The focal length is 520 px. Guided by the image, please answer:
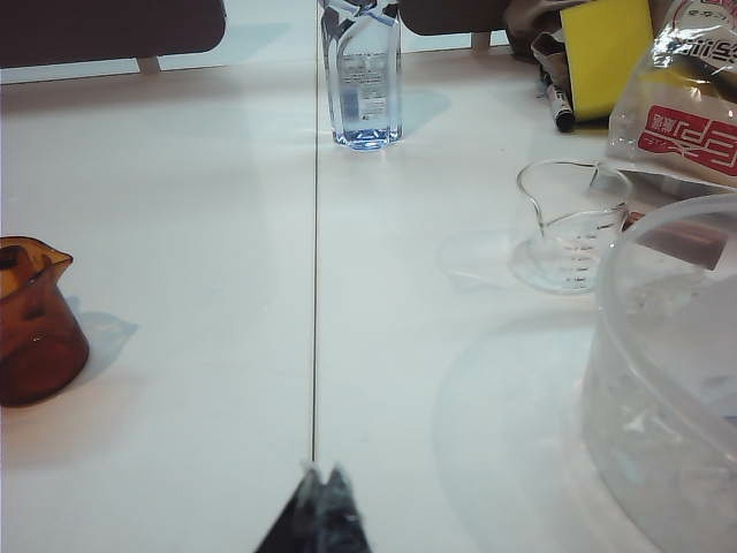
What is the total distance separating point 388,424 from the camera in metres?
0.233

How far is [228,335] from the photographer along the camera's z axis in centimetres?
28.2

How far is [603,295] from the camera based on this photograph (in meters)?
0.191

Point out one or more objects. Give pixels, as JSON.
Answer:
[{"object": "clear plastic water bottle", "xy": [363, 70]}]

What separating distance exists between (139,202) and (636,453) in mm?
364

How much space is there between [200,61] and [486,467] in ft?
2.033

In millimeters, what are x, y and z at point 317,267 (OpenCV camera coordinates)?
(-36, -4, 325)

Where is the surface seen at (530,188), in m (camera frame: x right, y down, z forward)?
(0.114, -0.064, 0.387)

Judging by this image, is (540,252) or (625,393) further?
(540,252)

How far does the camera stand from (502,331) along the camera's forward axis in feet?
0.902

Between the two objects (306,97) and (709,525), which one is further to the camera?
(306,97)

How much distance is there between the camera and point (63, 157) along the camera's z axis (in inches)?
18.29

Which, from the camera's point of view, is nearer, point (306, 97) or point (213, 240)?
point (213, 240)

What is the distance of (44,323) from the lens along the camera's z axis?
24.2 centimetres

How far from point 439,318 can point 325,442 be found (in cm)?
9.4

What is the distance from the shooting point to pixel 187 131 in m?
0.495

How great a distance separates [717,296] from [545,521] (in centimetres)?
11.2

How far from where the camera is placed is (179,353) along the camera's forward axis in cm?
27.4
